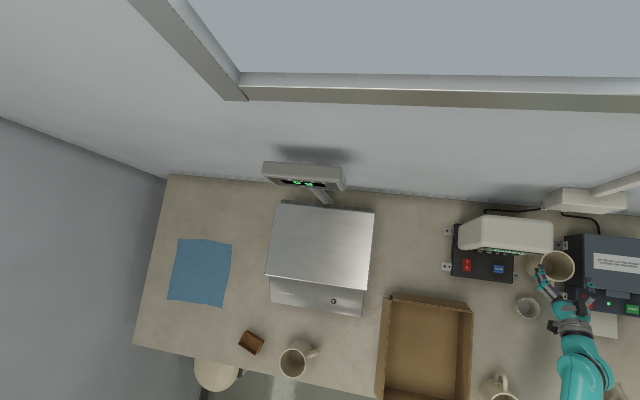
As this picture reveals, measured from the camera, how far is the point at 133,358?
50.91 inches

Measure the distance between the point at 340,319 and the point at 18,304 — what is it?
35.73 inches

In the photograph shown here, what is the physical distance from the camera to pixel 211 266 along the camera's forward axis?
1.111 m

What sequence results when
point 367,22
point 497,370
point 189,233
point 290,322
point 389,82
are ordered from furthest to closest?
point 189,233, point 290,322, point 497,370, point 389,82, point 367,22

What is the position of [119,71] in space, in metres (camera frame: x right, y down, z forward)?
(-0.302, -0.193, 0.470)

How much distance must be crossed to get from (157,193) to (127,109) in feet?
2.617

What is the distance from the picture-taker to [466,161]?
0.653m

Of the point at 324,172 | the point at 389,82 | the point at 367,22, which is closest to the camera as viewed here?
the point at 367,22

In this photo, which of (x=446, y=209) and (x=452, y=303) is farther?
(x=446, y=209)

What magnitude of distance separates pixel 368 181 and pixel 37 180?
3.068 feet

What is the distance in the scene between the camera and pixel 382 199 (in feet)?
3.427

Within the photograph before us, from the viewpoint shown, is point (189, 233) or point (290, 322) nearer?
point (290, 322)

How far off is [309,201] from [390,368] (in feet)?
1.900

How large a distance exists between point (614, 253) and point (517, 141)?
56.6 cm

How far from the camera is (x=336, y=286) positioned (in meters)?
0.936

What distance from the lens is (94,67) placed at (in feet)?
1.537

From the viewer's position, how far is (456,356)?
2.999ft

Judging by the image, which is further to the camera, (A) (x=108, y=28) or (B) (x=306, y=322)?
(B) (x=306, y=322)

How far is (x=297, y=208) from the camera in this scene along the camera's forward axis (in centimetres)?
98.4

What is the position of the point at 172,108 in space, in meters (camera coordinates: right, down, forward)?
(-0.275, -0.171, 0.583)

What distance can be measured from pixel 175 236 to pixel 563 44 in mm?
1190

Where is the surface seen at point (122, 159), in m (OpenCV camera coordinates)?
(-0.687, -0.141, 1.088)

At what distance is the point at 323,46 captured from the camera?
1.111ft
